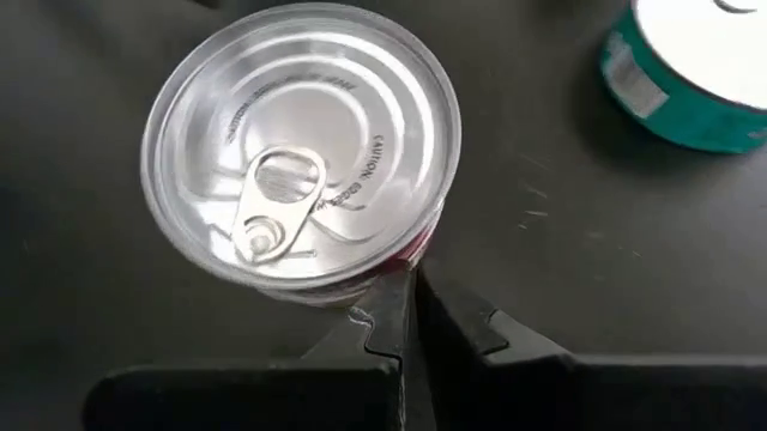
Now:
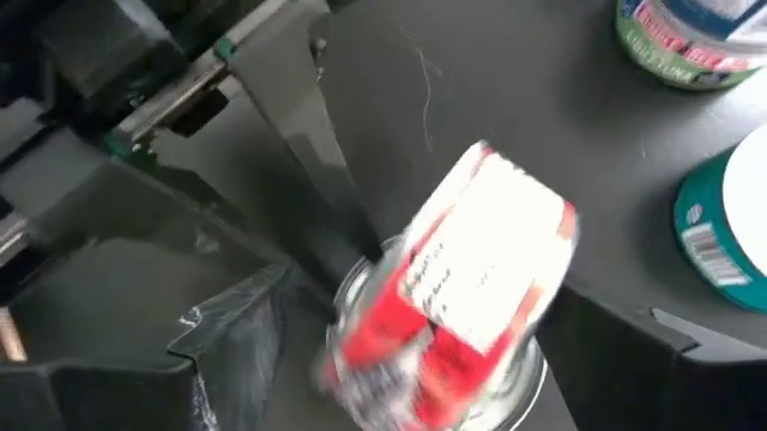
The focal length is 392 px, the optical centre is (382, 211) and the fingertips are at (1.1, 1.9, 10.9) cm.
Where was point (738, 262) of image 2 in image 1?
[654, 78]
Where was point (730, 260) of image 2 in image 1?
[646, 79]
